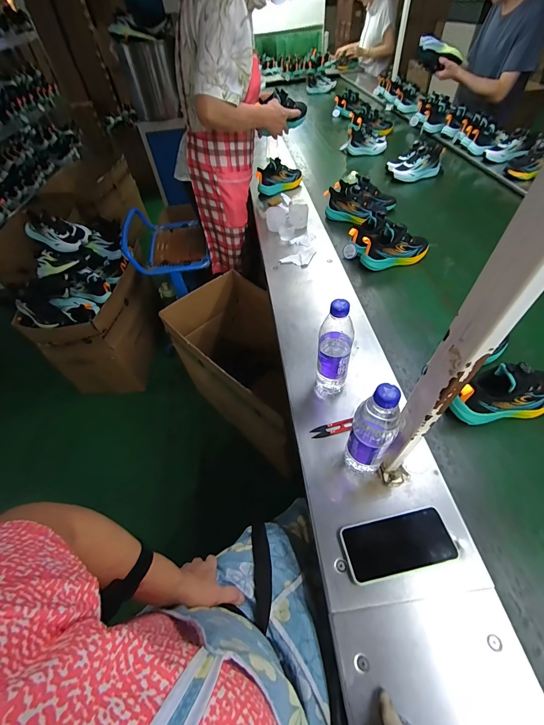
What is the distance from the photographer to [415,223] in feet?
3.384

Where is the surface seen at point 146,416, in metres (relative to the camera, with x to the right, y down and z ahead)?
(-0.611, 0.264, 1.433)

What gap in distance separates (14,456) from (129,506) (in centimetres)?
67.9

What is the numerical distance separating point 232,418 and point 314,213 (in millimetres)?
814

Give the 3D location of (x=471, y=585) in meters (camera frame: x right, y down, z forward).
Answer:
(0.284, 0.318, 0.422)

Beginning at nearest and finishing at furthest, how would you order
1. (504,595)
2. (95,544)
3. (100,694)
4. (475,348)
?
(100,694)
(475,348)
(95,544)
(504,595)

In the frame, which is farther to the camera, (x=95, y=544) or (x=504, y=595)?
(x=504, y=595)

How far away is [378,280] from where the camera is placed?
913 millimetres

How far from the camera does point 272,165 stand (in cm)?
117.3

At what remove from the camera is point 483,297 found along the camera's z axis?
0.237 metres

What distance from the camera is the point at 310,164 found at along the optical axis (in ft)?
5.110

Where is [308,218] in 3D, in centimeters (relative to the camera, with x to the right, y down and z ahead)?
(13.0, -51.0, 104.8)

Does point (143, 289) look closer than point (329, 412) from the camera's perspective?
No

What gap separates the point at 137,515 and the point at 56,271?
102.4cm

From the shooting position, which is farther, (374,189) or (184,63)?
(374,189)

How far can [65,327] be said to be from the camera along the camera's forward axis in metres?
1.121

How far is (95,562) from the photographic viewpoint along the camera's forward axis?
32.0 centimetres

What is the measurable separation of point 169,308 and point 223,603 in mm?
904

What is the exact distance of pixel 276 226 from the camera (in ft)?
3.285

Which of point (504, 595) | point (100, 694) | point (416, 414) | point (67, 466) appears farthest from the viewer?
point (67, 466)

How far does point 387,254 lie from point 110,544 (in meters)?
0.918

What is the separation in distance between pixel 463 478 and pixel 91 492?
1.391m

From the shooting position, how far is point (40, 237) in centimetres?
108.6
